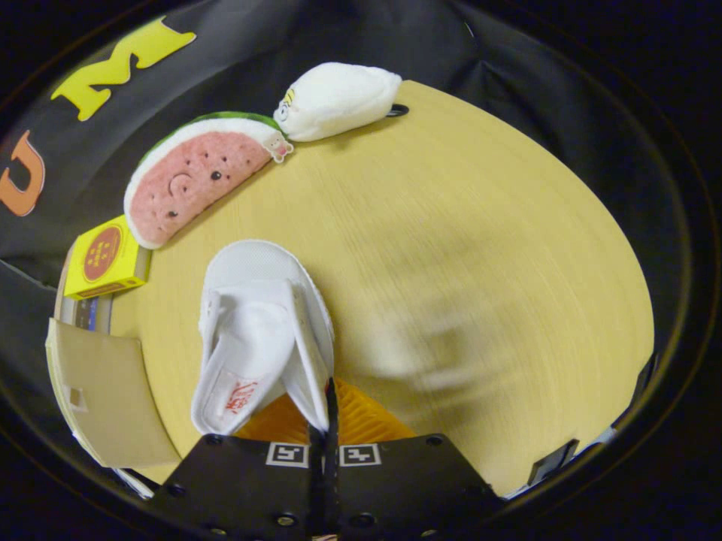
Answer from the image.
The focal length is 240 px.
Q: Work out how far the spot at pixel (187, 243) is from the camera's viewpoint.
A: around 30.5 centimetres
Q: Out of the orange insole seen at (362, 424) and the watermelon-slice plush seen at (195, 176), which is closer in?
A: the orange insole
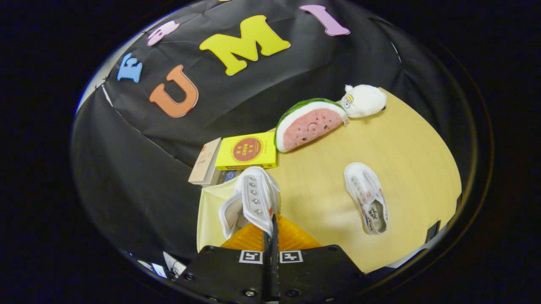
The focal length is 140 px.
Q: Work out how far the spot at pixel (180, 195) is from the camera's viewpoint.
A: around 83.5 centimetres
Q: Out of the beige book seen at (206, 162) and the spot at pixel (324, 110), which is closer in?
A: the spot at pixel (324, 110)
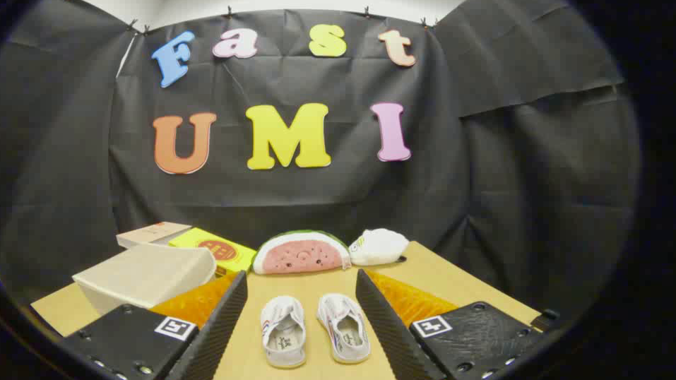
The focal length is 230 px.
Q: Work out how far the spot at pixel (297, 78) is from the camera's viewpoint.
A: around 88.8 centimetres
Q: Out of the yellow box seen at (215, 248) and the spot at pixel (336, 208), which is closer in?
A: the yellow box seen at (215, 248)
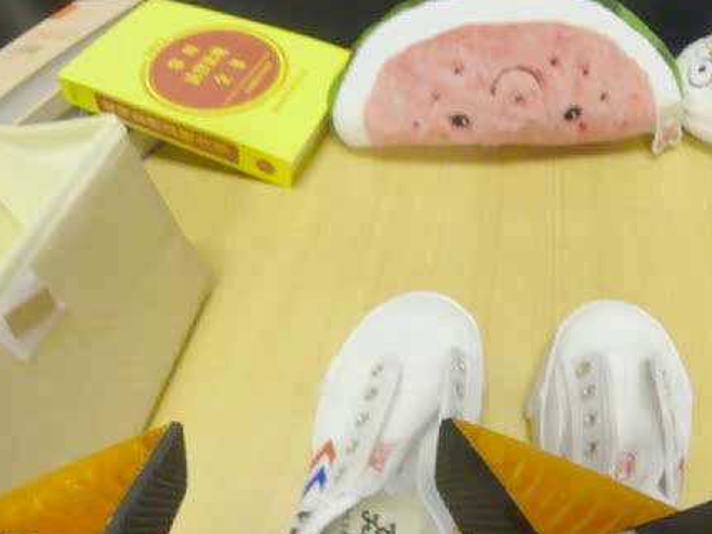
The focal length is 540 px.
Q: Work out how far the spot at pixel (70, 413) is from the camera's viewpoint.
A: around 24.0 centimetres
Q: Out of the spot at pixel (25, 400) and the spot at pixel (593, 281), which is closer in?
A: the spot at pixel (25, 400)
